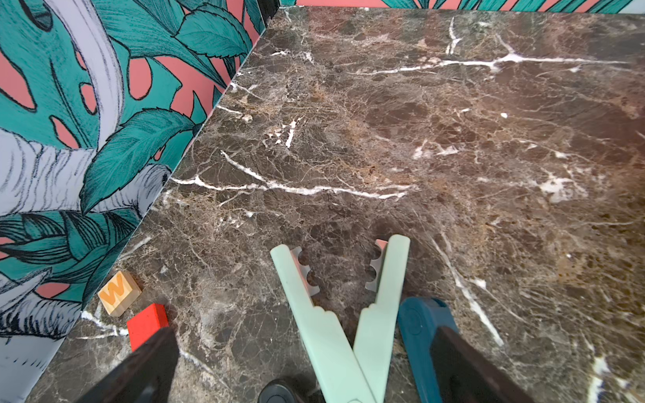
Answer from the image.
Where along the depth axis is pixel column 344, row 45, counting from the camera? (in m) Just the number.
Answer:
0.381
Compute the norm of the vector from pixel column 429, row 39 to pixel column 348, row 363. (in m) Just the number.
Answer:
0.374
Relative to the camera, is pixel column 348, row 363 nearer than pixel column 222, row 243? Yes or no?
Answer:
yes
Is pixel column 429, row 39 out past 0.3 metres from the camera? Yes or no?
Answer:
yes
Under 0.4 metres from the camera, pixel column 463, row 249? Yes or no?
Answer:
yes
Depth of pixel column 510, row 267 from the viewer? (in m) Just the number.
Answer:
0.230
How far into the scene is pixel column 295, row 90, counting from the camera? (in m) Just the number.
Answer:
0.356
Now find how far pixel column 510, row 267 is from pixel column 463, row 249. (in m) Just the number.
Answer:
0.035
